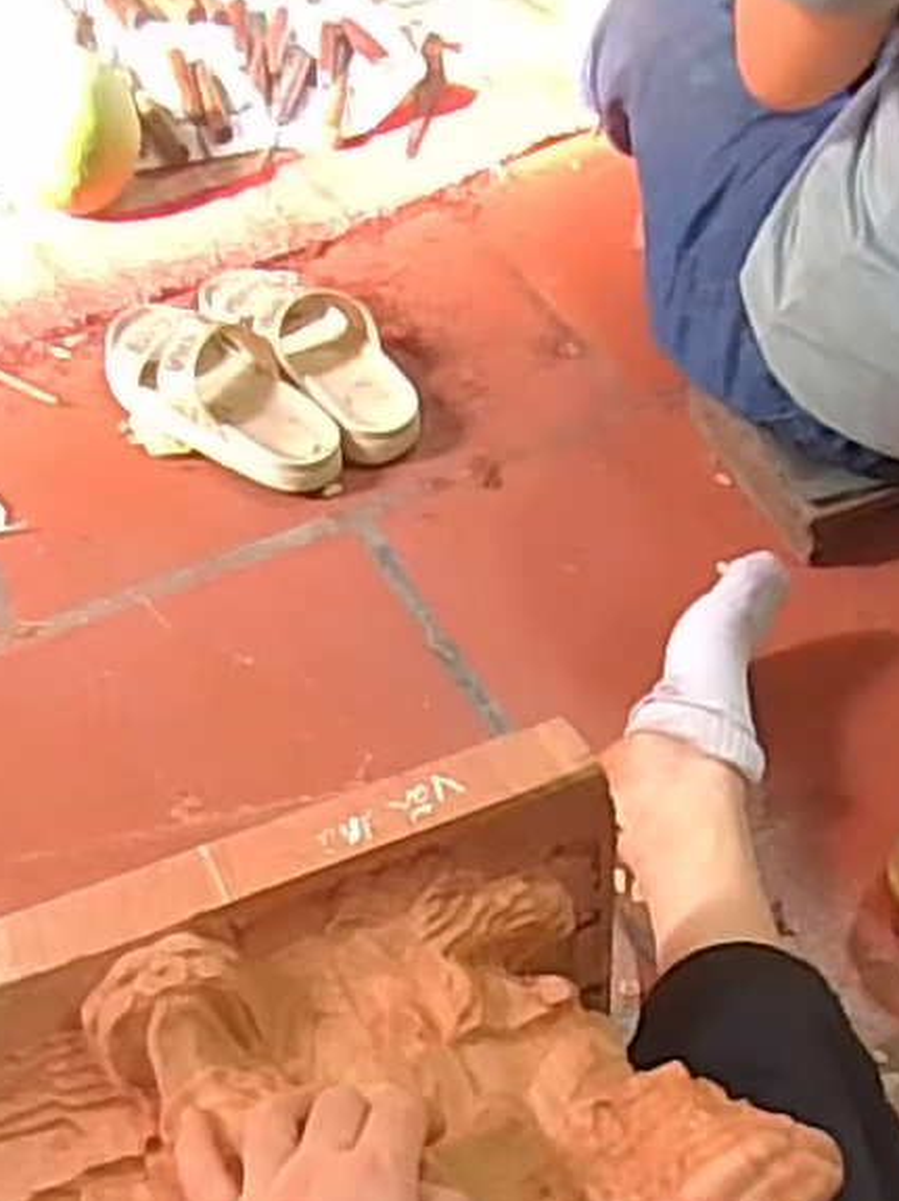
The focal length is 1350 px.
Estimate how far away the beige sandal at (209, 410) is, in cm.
102.6
